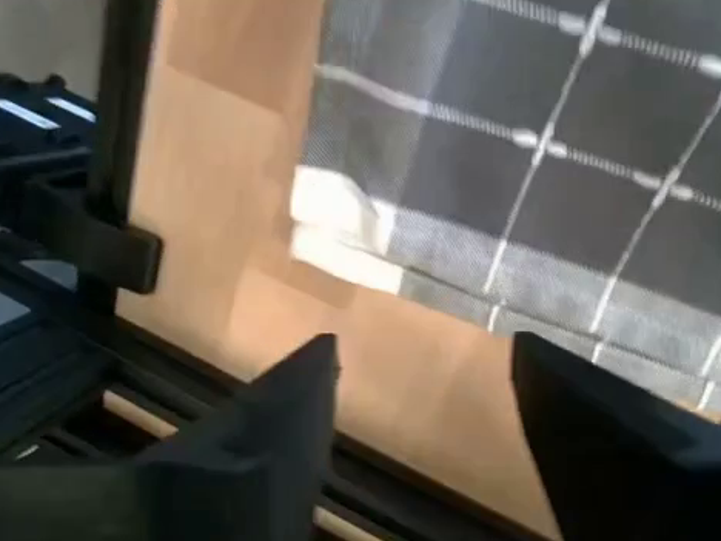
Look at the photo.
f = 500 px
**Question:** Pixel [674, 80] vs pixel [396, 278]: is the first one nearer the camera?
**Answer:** Yes

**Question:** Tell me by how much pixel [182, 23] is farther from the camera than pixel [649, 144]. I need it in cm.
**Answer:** Roughly 3.4cm

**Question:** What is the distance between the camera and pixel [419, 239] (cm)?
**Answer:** Roughly 17.6cm

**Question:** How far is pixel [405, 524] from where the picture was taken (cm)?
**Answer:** Roughly 20.5cm

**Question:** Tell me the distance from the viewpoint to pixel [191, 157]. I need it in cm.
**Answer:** Roughly 19.3cm

